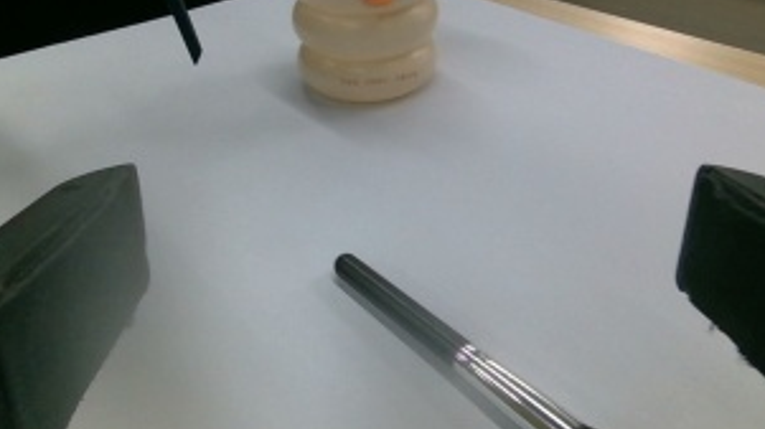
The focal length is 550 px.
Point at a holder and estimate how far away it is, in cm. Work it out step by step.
Pixel: (364, 16)
Opposite edges: (293, 16), (435, 16)
Apparent size = 435 − 293 = 142 px
Actual size ≈ 9.6 cm
Depth = focal length × actual size / apparent size = 550 × 9.6 / 142 = 37.2 cm
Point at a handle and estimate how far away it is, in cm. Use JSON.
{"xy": [458, 359], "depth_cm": 20.2}
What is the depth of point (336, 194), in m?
0.30
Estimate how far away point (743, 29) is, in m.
1.29
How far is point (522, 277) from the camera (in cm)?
24.4
